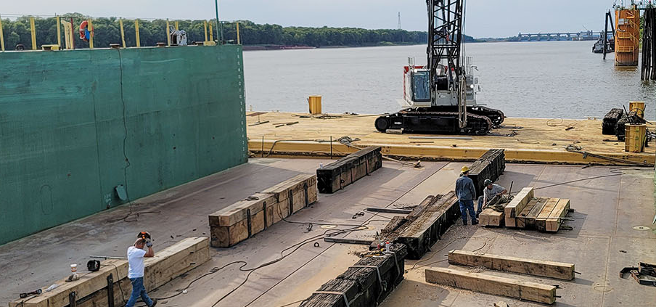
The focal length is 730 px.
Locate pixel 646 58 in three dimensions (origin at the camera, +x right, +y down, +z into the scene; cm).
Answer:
(3179, -947, 7080)

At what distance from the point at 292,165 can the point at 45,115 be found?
9.50 meters

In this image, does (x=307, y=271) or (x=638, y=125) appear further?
(x=638, y=125)

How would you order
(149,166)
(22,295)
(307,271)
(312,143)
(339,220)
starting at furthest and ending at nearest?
1. (312,143)
2. (149,166)
3. (339,220)
4. (307,271)
5. (22,295)

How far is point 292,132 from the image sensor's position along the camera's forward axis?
30622mm

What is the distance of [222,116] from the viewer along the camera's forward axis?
82.0 feet

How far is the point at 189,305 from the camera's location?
1280 cm

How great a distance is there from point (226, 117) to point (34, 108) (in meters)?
8.00

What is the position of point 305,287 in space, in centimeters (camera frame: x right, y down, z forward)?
(-39, 242, 1337)

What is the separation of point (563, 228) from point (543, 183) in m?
5.04

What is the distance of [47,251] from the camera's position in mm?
16427

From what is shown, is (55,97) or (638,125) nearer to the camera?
(55,97)

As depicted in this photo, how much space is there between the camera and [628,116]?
27.8 meters

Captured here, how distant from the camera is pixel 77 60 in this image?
19291mm

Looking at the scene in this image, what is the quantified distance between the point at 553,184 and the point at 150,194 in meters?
11.7

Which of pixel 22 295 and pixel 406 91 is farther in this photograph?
pixel 406 91

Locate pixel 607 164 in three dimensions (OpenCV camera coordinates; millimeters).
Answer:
(9279, 366, 23722)

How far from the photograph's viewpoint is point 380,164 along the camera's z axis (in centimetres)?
2432

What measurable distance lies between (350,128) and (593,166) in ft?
37.4

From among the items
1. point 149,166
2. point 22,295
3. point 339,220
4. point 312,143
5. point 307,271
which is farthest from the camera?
point 312,143

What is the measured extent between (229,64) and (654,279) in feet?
53.5

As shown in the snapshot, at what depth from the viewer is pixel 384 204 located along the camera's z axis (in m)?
19.5

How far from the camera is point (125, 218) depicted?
19.1 m
